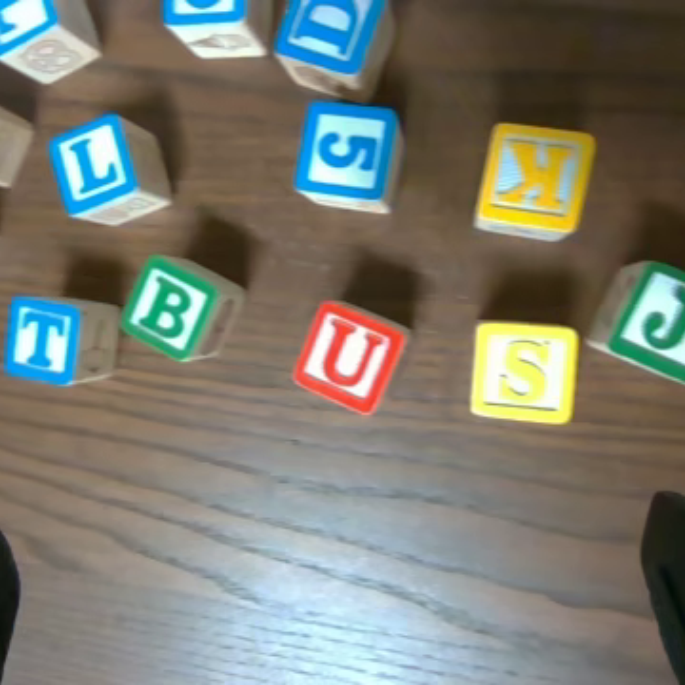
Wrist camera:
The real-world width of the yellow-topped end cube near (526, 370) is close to 3 cm.
